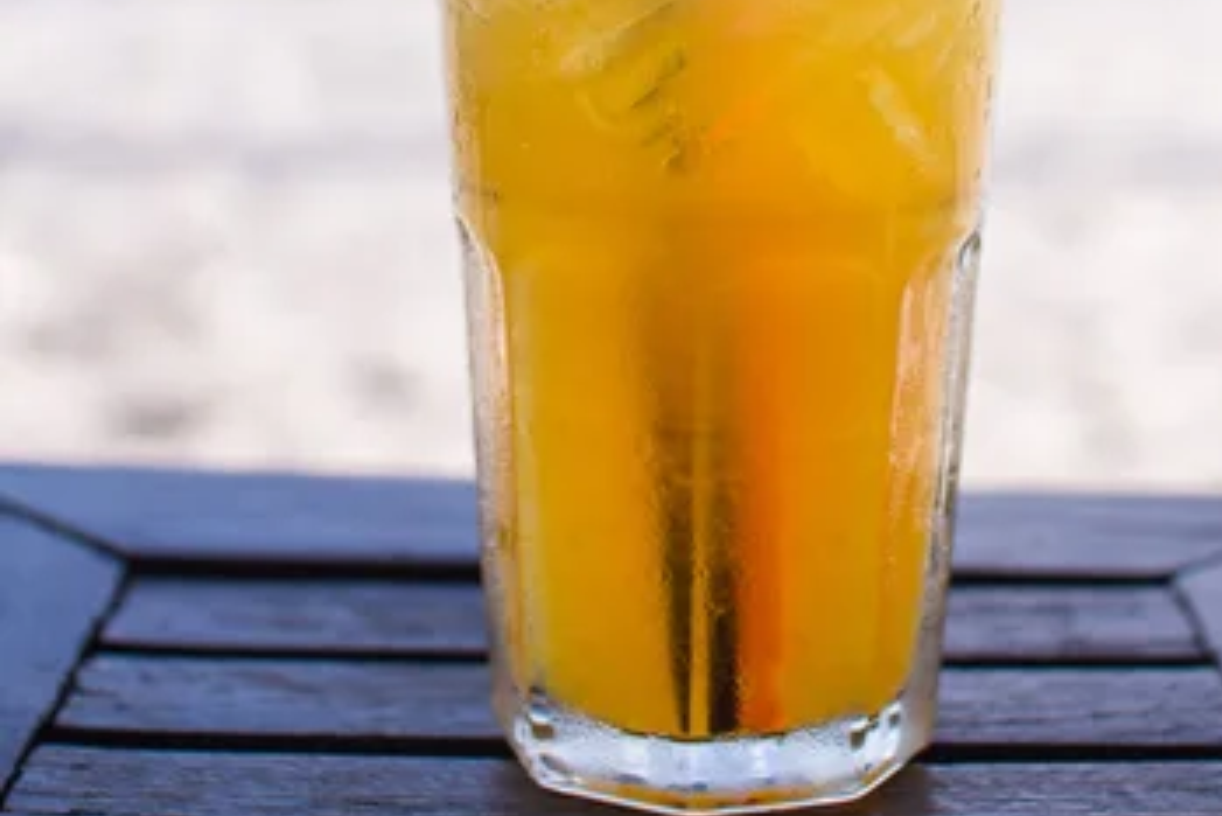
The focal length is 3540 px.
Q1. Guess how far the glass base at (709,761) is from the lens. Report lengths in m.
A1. ~0.502 m

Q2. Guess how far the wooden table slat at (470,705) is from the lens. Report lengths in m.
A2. ~0.535 m

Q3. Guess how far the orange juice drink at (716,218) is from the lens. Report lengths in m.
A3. ~0.494 m

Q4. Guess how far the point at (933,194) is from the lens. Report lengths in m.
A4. ~0.513 m

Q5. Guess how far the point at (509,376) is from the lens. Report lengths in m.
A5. ~0.520 m

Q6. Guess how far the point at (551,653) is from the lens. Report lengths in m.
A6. ~0.516 m

